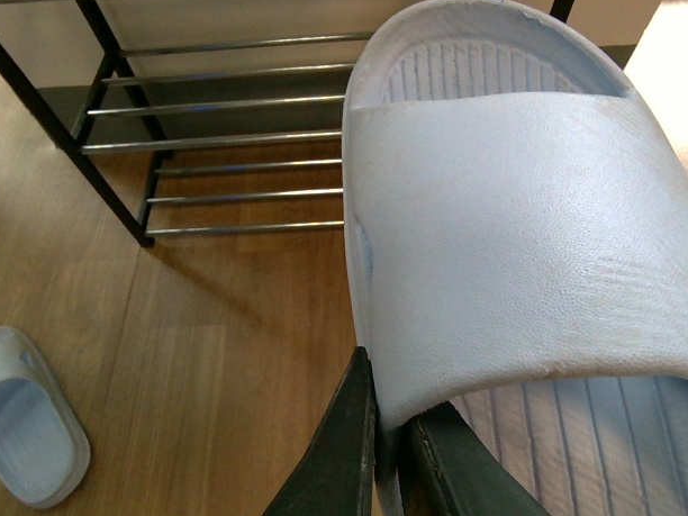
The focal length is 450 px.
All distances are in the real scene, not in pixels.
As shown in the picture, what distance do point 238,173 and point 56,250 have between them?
0.28m

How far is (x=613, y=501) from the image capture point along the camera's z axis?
102 millimetres

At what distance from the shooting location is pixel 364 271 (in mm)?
95

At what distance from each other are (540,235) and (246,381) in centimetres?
51.0

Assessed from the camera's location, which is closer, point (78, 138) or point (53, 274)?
point (78, 138)

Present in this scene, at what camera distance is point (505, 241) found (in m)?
0.08

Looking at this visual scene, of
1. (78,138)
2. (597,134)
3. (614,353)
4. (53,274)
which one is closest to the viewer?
(614,353)

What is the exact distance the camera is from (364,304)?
9.3cm

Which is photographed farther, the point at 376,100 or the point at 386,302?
the point at 376,100

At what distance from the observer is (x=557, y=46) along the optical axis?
0.438 feet

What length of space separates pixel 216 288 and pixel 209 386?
133mm

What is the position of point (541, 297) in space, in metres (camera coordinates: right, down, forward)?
(0.032, 0.006, 0.071)

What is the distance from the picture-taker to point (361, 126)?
0.11 meters

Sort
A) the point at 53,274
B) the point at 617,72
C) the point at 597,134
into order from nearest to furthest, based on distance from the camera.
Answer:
the point at 597,134
the point at 617,72
the point at 53,274

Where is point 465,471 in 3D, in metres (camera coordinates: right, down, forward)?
(0.017, 0.030, 0.062)

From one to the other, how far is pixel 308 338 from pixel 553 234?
50.6 cm

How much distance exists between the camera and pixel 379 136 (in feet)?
0.35

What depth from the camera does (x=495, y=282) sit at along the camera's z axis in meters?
0.07

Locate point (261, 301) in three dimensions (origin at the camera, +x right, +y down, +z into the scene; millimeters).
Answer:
(-110, 58, 595)

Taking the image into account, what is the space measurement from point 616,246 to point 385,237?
0.136 feet

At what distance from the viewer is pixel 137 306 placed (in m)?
0.60

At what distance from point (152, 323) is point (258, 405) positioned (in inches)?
7.20

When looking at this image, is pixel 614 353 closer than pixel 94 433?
Yes
